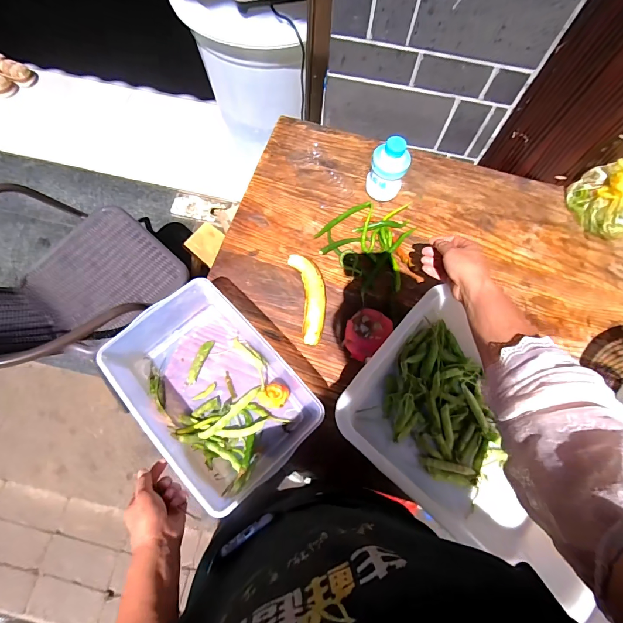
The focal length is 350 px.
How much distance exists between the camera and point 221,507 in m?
0.49

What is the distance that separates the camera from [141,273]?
3.541 feet

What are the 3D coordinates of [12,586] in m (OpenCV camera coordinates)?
(-0.917, 0.842, 1.075)

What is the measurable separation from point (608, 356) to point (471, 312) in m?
0.45

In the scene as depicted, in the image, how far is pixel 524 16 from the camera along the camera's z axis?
625mm

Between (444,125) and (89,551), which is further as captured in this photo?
(89,551)

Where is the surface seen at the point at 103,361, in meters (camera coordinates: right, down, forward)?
(-0.326, 0.079, 0.551)

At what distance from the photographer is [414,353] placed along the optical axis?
64.4cm

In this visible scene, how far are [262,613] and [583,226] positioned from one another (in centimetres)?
94.0

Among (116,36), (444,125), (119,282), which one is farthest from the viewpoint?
(116,36)

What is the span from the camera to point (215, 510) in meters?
0.48

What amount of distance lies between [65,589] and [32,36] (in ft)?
7.81

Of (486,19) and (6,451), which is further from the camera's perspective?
(6,451)

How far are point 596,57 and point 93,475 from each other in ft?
5.81

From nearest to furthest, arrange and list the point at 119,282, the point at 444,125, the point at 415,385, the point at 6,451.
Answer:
the point at 415,385
the point at 444,125
the point at 119,282
the point at 6,451

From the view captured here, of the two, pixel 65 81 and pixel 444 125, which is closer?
pixel 444 125

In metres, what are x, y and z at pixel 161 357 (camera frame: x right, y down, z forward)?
(-0.274, 0.084, 0.643)

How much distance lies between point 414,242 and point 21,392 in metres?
1.43

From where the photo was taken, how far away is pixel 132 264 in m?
1.09

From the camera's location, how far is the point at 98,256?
3.604 ft

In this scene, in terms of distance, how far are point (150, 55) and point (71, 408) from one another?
68.59 inches

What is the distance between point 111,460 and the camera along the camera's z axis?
1.31 m

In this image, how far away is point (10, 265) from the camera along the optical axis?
1.44 metres
